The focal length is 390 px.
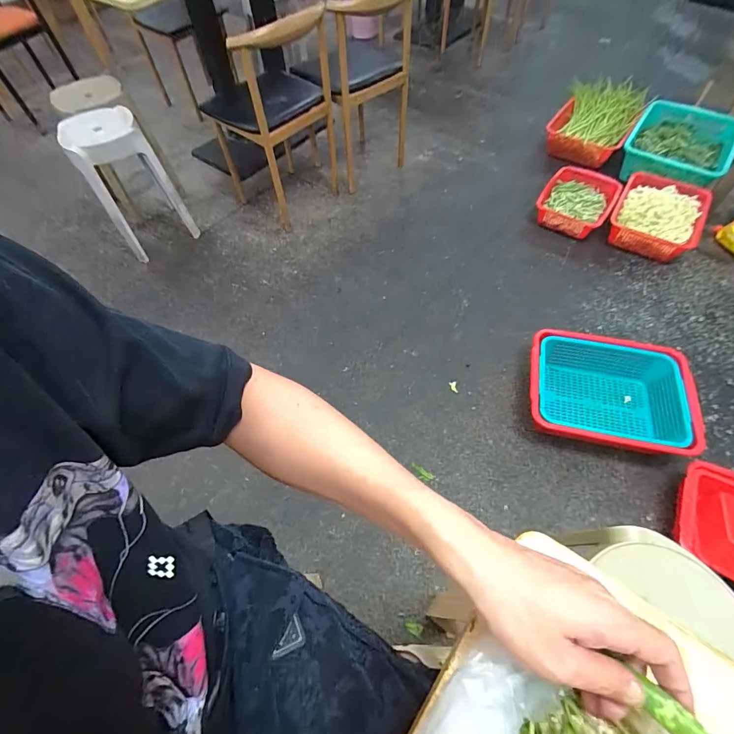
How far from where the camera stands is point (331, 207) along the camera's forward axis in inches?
69.37

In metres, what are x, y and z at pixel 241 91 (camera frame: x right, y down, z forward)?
(-0.546, -1.195, 1.684)

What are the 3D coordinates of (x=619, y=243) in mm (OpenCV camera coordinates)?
(976, -477, 1501)

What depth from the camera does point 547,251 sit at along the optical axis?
154.3cm

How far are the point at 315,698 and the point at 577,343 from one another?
114.7 centimetres

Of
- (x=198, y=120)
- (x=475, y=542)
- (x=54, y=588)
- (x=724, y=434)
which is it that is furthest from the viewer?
(x=198, y=120)

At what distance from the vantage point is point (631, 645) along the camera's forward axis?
23.4cm

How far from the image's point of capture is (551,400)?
122.2 centimetres

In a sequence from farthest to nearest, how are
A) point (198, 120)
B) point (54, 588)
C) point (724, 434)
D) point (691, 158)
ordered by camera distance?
point (198, 120) → point (691, 158) → point (724, 434) → point (54, 588)

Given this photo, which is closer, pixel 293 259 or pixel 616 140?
pixel 293 259

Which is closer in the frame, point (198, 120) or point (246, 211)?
point (246, 211)

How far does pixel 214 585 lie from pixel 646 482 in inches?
45.49

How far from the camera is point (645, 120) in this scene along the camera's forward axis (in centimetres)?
174.1

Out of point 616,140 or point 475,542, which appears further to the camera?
point 616,140

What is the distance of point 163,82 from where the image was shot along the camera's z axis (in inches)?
86.40

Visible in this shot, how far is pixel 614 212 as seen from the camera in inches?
60.34

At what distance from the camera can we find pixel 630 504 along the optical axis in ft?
3.476

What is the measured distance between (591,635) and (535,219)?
1.819 m

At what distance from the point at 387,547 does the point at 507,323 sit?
869mm

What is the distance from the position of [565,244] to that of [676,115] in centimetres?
93.0

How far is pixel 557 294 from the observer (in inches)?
58.93

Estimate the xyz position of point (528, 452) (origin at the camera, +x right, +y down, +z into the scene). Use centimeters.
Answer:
(47.3, 25.2, 114.0)

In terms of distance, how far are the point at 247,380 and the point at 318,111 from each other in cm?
150.1
